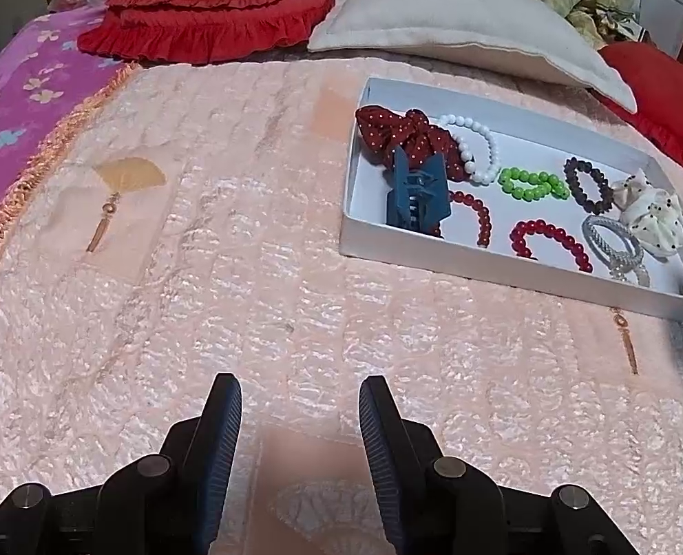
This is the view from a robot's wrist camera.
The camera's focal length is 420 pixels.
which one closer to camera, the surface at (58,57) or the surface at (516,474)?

Looks like the surface at (516,474).

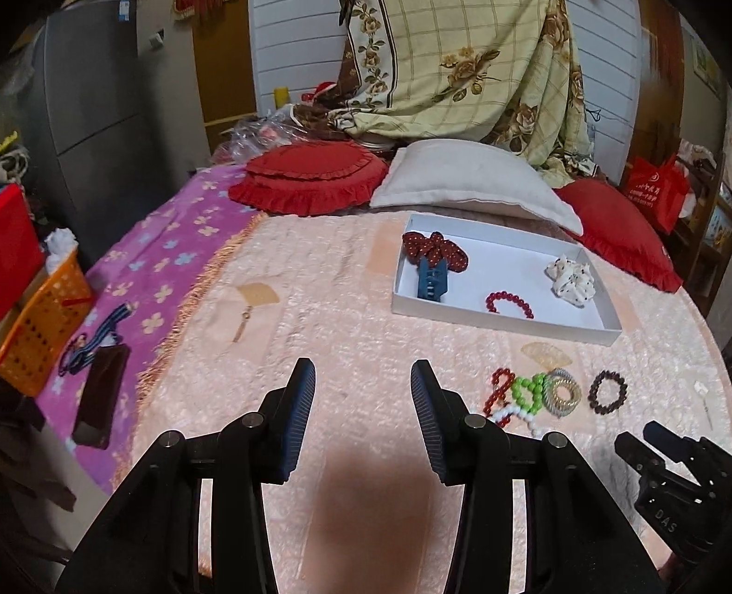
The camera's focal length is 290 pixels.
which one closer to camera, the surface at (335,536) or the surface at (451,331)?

Looks like the surface at (335,536).

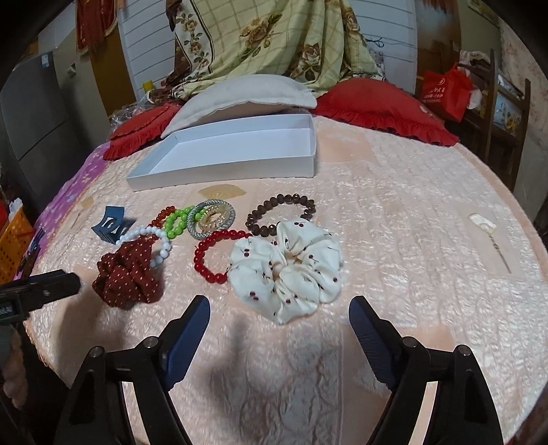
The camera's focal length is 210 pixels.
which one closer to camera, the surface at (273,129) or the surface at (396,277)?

Looks like the surface at (396,277).

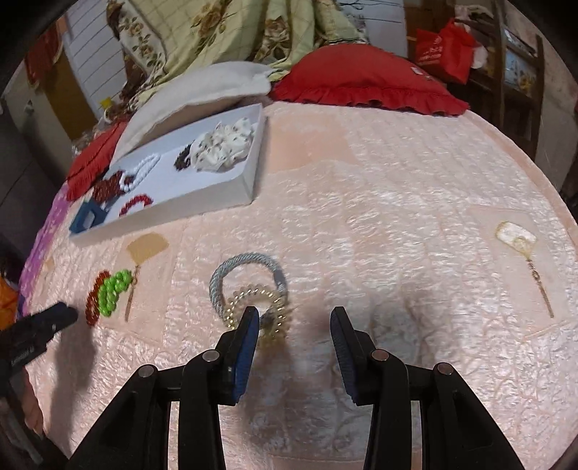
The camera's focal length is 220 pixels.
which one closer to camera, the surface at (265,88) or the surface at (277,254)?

Looks like the surface at (277,254).

